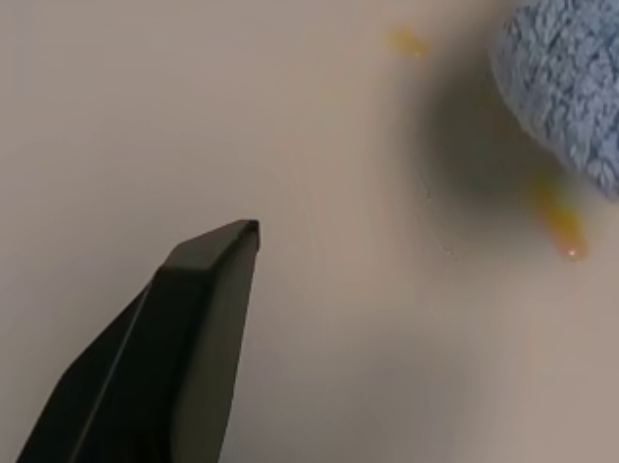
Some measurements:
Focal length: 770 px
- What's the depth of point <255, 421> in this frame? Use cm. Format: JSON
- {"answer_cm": 24}
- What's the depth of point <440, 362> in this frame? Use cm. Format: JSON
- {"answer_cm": 24}
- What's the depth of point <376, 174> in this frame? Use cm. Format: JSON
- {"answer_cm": 26}
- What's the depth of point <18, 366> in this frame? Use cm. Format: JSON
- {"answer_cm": 25}
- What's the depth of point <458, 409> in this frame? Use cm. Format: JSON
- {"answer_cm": 24}
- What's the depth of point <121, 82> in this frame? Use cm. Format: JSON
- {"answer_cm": 28}
